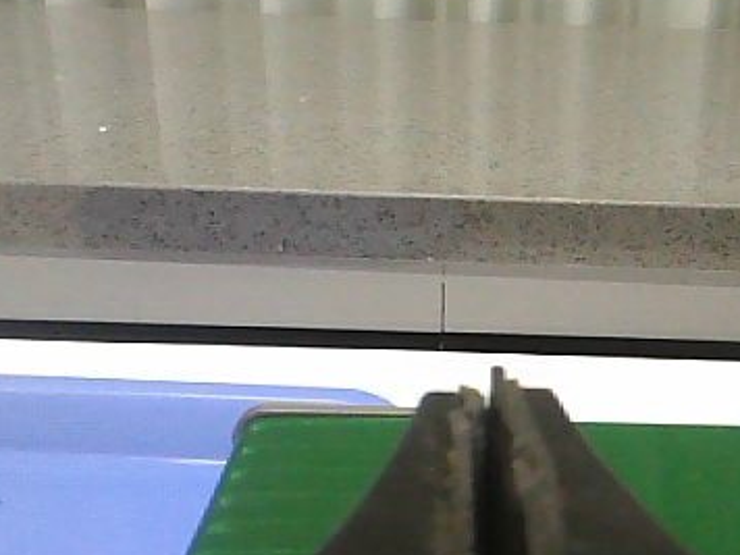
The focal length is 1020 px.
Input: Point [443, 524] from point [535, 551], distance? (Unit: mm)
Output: 9 mm
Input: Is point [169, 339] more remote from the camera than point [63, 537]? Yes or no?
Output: yes
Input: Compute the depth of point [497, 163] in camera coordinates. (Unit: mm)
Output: 624 mm
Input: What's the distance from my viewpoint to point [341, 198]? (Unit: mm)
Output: 571 mm
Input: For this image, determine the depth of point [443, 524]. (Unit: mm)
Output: 87 mm
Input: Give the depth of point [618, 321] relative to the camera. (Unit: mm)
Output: 589 mm
